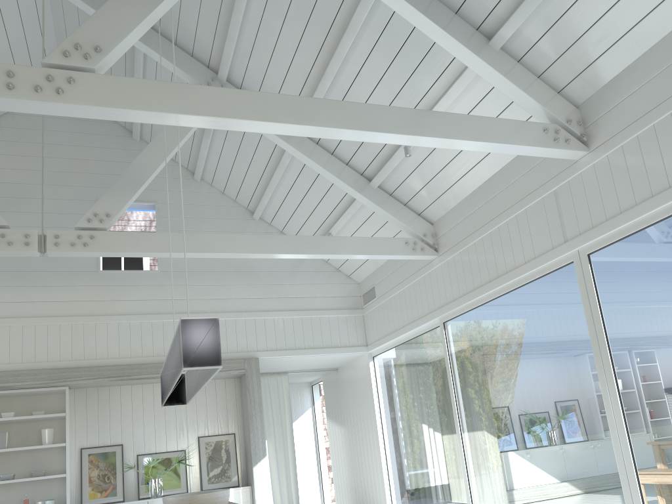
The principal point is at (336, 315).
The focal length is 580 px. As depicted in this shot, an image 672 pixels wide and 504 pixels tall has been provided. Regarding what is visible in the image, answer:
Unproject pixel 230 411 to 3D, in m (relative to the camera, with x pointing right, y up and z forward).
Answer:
(-1.45, -1.31, 7.93)

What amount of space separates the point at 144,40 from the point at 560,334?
4994 millimetres

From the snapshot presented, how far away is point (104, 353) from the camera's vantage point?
7.24 metres

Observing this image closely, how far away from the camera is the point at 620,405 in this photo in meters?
4.22

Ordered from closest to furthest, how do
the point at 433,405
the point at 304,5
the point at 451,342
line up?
the point at 304,5
the point at 451,342
the point at 433,405

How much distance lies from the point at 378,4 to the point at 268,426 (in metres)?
6.28

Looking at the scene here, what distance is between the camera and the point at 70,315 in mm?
7217

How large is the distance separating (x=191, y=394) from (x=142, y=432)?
3.46 m

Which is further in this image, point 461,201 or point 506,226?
point 461,201

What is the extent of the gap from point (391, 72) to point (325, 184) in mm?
2066

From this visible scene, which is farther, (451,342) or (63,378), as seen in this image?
(63,378)

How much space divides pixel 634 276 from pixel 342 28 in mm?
3097

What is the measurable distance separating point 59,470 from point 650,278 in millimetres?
6813

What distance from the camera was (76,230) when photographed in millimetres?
5250

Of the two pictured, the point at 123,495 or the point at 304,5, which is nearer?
the point at 304,5

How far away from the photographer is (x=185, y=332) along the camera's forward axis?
3040 millimetres

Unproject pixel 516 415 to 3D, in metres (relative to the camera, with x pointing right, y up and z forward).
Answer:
(1.67, -0.92, 5.35)

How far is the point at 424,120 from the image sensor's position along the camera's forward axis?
3.94 m

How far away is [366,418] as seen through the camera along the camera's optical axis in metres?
8.58

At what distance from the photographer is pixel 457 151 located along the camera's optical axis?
18.0ft

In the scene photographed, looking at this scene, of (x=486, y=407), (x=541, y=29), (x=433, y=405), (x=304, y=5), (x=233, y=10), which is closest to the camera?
(x=541, y=29)

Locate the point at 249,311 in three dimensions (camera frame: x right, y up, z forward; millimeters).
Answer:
(-1194, 57, 8005)

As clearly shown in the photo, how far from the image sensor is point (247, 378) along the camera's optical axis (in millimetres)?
7682
